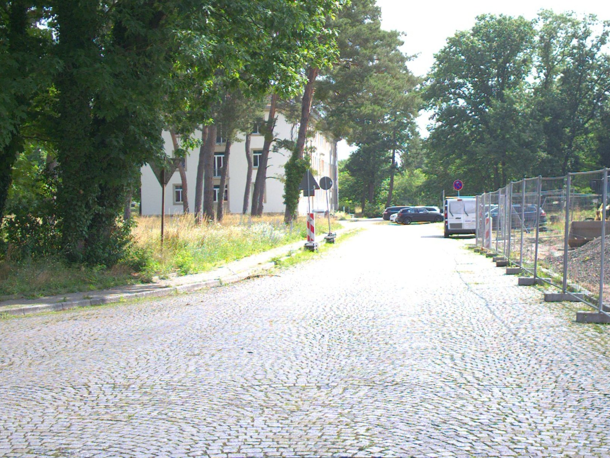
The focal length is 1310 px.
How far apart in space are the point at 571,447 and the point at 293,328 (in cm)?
851

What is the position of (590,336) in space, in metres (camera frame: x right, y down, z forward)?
(3.39, 1.27, 15.46)

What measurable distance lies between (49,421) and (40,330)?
26.9 ft

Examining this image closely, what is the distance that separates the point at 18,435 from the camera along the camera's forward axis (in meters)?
8.92

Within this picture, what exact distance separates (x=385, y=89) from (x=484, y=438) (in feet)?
223

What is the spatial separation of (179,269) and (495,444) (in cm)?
2126

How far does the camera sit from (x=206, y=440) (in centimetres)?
862

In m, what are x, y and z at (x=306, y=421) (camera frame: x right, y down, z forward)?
(0.01, 1.39, 9.48)

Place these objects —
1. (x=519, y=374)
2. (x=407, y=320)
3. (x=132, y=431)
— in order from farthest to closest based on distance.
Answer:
(x=407, y=320), (x=519, y=374), (x=132, y=431)

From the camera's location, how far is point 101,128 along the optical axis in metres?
26.9

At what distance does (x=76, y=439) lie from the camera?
8.75 meters

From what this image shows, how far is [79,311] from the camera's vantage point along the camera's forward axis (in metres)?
21.7

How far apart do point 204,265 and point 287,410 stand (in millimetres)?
21493

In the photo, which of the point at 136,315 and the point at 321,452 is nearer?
the point at 321,452

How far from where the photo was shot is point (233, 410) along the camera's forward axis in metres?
10.0

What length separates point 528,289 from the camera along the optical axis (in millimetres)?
23040

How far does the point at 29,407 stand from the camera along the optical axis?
10354 millimetres

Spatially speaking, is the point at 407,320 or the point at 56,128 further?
the point at 56,128

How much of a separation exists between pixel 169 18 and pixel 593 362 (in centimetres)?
1686

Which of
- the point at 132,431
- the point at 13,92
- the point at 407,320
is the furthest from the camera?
the point at 13,92

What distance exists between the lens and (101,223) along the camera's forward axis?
27.8 meters

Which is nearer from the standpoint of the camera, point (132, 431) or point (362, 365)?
point (132, 431)

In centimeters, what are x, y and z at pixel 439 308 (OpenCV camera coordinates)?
(196, 115, 1905)
